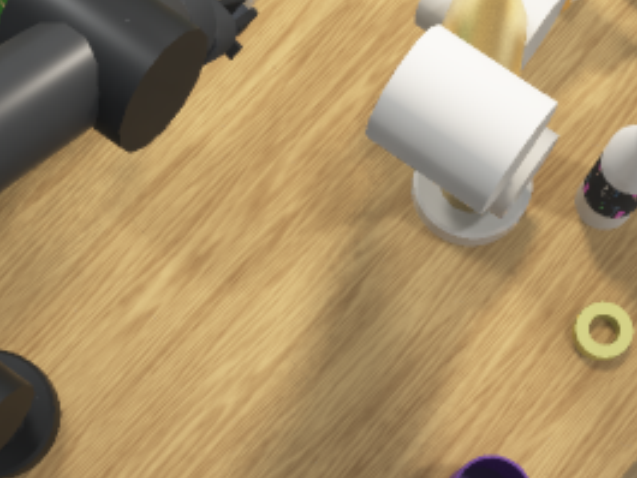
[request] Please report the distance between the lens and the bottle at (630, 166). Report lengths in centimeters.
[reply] approx. 106.9 centimeters
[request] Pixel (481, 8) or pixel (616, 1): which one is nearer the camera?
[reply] pixel (481, 8)
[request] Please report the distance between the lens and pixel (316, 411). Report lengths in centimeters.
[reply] approx. 116.4 centimeters
